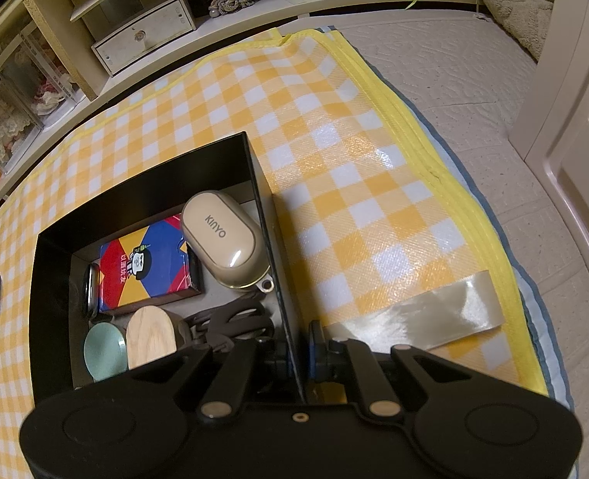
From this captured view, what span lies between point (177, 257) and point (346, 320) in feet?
0.39

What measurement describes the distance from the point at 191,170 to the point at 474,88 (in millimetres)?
307

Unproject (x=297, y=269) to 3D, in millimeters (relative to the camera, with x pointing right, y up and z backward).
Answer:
(2, -19, -185)

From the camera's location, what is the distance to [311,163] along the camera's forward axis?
0.21 meters

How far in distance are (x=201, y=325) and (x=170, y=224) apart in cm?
7.6

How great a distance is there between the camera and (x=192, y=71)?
0.28 metres

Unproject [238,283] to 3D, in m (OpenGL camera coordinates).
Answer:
(-0.032, -0.025, -0.163)

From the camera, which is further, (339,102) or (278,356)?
(339,102)

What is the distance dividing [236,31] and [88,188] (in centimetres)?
29.9

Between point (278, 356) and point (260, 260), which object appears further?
point (260, 260)

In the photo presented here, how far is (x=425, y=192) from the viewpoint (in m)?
0.17

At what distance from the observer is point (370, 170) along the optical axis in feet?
0.65

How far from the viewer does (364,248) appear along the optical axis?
0.17m

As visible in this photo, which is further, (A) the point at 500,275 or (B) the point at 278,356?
(A) the point at 500,275

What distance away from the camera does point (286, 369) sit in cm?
8.8

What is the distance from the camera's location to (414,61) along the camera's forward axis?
0.27 meters

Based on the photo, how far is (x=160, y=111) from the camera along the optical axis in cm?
27.5

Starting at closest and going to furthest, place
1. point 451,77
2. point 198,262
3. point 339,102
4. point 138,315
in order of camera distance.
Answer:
point 138,315, point 198,262, point 339,102, point 451,77

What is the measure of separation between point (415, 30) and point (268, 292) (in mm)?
402

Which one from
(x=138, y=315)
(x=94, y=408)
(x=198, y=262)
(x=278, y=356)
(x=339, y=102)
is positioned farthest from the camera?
(x=339, y=102)

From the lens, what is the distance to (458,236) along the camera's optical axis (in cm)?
15.0

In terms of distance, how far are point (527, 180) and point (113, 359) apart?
38.4 cm

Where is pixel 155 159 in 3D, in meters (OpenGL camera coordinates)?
(-0.136, 0.079, -0.251)
